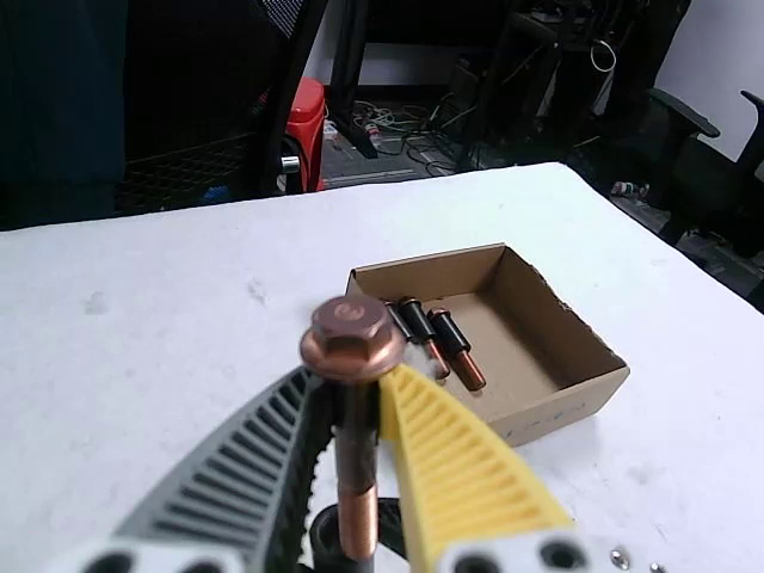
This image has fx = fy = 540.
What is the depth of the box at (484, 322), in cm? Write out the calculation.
True size ≈ 16.5 cm
Edges: (418, 258), (582, 418)
Size in pixels = sqrt((582 - 418)^2 + (418 - 258)^2) = 229 px
Distance = focal length * true size / size in pixels = 540 * 16.5 / 229 = 38.9 cm
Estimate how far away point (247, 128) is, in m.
0.69
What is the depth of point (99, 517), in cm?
28.1
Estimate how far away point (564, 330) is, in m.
0.43
